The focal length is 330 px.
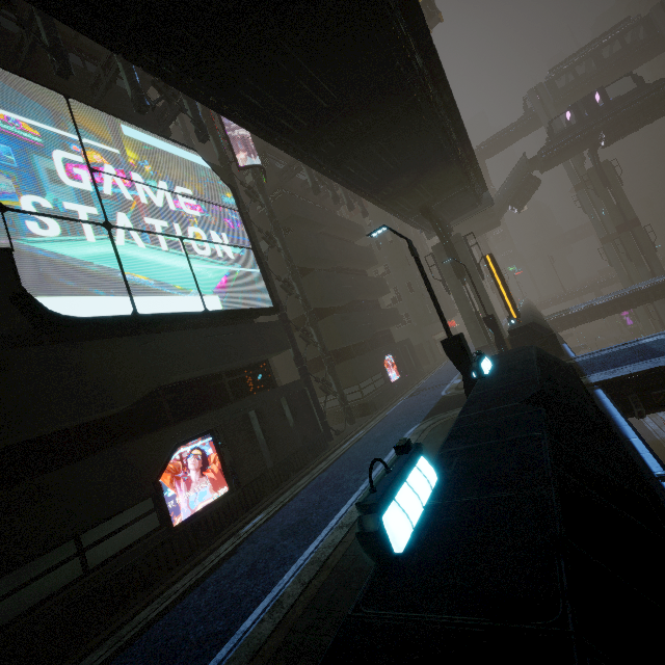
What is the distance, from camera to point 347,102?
10547 mm

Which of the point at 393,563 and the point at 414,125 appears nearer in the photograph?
the point at 393,563

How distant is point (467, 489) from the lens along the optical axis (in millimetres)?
2900

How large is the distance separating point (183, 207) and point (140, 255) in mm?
3444

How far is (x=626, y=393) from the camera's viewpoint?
36.7ft

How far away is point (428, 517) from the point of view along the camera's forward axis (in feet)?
8.85

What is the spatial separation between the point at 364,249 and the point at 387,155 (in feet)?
50.0

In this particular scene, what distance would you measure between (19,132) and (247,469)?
12195 mm

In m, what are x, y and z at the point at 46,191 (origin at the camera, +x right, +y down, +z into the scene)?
(-8.10, -3.99, 9.41)

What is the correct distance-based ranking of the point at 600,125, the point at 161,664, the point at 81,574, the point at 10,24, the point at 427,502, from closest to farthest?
the point at 427,502
the point at 161,664
the point at 81,574
the point at 10,24
the point at 600,125

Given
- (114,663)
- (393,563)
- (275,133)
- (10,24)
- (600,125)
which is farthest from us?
(600,125)

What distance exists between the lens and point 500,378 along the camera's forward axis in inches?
264

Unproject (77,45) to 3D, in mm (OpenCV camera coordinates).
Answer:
(-10831, -12198, 14117)

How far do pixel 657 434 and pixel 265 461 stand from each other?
1385 inches

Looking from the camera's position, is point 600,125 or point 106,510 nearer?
point 106,510

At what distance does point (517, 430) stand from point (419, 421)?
10.9 metres

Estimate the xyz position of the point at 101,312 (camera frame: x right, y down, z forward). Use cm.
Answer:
(-653, -57, 940)

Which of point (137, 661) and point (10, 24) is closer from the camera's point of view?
point (137, 661)

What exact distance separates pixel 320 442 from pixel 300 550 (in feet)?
26.1

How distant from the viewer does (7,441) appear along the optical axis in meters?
7.47

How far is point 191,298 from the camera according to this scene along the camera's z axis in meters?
12.1

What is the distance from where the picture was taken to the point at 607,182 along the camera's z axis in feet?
132

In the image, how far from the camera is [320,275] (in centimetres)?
2123
